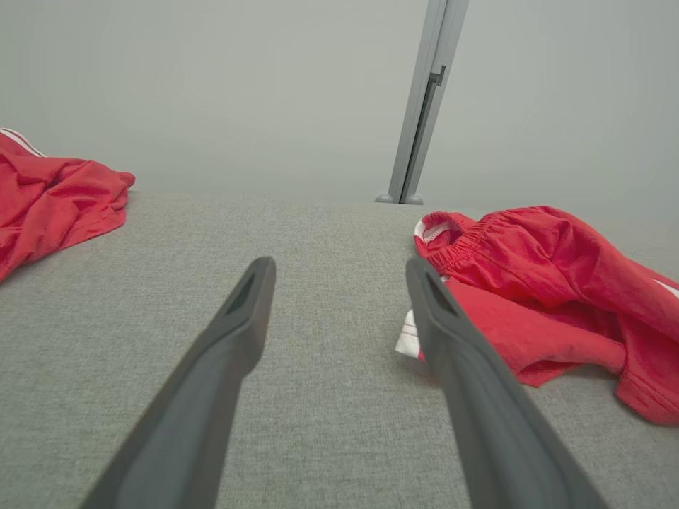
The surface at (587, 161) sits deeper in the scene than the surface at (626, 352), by 50 centimeters.
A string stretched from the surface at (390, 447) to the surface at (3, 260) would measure 31 centimeters.
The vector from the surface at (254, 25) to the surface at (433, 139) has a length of 38 centimeters.
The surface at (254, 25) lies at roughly 55 centimeters from the camera.
